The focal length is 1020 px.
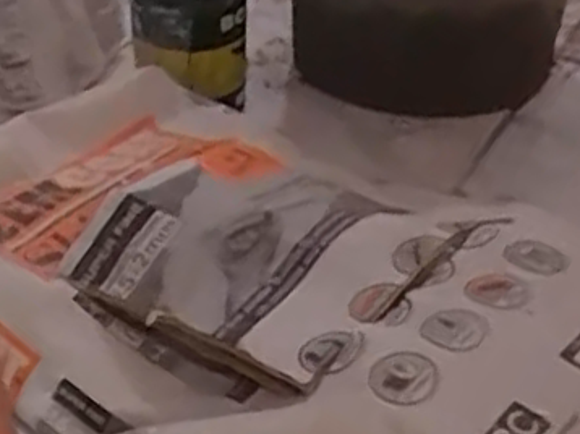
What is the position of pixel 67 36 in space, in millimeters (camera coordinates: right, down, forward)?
(-200, -162, 909)

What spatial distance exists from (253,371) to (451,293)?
11.2cm

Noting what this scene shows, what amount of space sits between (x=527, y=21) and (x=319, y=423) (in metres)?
0.476

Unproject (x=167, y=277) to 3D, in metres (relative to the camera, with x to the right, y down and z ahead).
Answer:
(-0.072, 0.036, 0.600)

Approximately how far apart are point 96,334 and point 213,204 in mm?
107

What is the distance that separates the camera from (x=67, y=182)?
2.273 feet

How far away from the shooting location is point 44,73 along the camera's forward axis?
2.931 feet

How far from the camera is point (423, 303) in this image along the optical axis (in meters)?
0.546

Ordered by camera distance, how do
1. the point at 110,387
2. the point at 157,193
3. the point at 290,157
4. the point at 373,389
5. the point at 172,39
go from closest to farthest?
1. the point at 373,389
2. the point at 110,387
3. the point at 157,193
4. the point at 290,157
5. the point at 172,39

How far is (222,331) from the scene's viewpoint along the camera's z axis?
560 mm

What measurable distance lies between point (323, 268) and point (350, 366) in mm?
78

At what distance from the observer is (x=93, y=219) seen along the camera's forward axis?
0.632 meters

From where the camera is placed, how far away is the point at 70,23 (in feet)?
2.975

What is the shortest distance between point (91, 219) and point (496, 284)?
24.9cm

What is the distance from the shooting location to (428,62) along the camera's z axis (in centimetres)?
89.8

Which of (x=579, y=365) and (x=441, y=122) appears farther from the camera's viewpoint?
(x=441, y=122)

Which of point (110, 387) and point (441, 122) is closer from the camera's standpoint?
point (110, 387)

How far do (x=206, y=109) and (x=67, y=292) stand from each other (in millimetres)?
235

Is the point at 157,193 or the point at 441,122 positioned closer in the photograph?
the point at 157,193

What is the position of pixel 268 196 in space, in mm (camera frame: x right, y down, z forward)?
(-13, -12, 612)

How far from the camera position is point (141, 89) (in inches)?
32.08

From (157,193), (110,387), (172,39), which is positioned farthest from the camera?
(172,39)

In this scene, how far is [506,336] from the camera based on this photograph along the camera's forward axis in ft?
1.710
